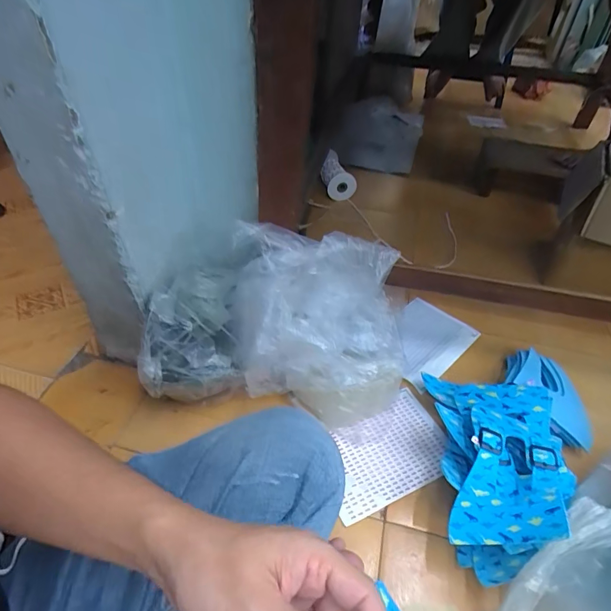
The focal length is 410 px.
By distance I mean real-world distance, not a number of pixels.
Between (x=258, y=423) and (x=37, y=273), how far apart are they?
73.9 centimetres

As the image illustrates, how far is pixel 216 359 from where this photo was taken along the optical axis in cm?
60.6

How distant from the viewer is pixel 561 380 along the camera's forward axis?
67.9 centimetres

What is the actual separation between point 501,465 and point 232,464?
1.158ft

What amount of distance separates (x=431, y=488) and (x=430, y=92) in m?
1.800

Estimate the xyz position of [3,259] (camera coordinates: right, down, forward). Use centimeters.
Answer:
(-67.9, -10.3, 91.9)

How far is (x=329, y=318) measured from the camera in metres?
0.588

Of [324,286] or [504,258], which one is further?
[504,258]

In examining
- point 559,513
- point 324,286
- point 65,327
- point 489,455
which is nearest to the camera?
point 559,513

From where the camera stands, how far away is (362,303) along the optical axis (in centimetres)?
62.6

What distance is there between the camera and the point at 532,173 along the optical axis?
3.757 ft

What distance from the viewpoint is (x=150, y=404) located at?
66.0cm

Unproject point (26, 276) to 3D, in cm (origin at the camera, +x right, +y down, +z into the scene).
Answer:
(-59.0, -6.1, 86.5)

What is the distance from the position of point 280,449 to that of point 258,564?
150mm

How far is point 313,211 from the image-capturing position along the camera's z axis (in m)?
1.104

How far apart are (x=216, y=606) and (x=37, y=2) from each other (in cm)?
46.3

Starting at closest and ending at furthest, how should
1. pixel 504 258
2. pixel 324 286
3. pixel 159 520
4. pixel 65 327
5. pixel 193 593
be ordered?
pixel 193 593 → pixel 159 520 → pixel 324 286 → pixel 65 327 → pixel 504 258

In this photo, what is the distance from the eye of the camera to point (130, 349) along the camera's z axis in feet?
2.194

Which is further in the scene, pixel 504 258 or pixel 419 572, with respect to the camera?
pixel 504 258

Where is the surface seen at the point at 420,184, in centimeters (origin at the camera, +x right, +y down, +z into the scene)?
(33.1, -34.8, 117.3)

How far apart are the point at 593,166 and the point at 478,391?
590mm

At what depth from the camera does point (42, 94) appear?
1.307ft

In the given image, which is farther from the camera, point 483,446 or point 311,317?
point 311,317
